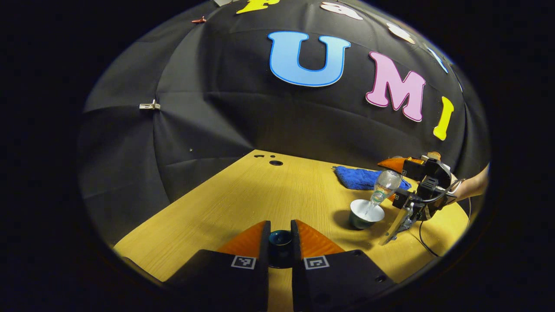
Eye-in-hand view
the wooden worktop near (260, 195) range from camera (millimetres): 334
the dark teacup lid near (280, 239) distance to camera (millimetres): 96
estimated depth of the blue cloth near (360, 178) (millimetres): 447
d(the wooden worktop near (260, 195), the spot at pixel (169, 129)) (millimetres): 537
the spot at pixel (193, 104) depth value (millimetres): 514
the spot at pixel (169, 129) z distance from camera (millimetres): 474
